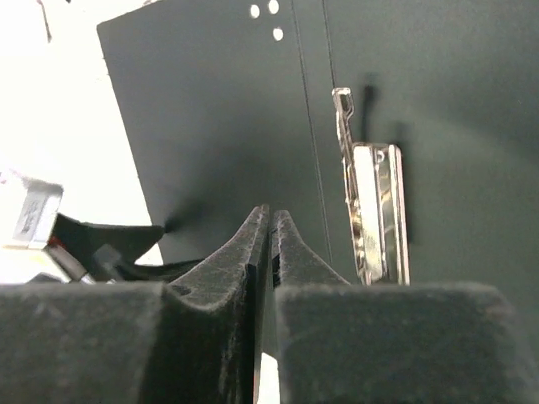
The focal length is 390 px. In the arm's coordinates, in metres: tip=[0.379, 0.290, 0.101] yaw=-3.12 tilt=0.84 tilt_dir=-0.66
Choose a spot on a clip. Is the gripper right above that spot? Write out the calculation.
Clip: pixel (375, 213)
Where the gripper would land: (368, 164)
Gap right in the picture ≈ 0.003 m
Gap up in the picture ≈ -0.029 m
Picture right, in the arm's axes = (cos(yaw), sin(yaw)) = (cos(-3.12), sin(-3.12)) = (-1.000, -0.022)
Picture up, in the arm's axes = (-sin(yaw), cos(yaw)) = (0.022, -1.000)
Move = gap right × picture right + gap up × picture up = 0.003 × (-1.000, -0.022) + (-0.029) × (0.022, -1.000) = (-0.004, 0.029) m
Goal = tip + move = (0.379, 0.290) + (-0.004, 0.029) = (0.375, 0.319) m
Length of the move = √((-0.004)² + 0.029²) = 0.029 m
Lined up (within 0.02 m)? 0.029 ≥ 0.02, so no
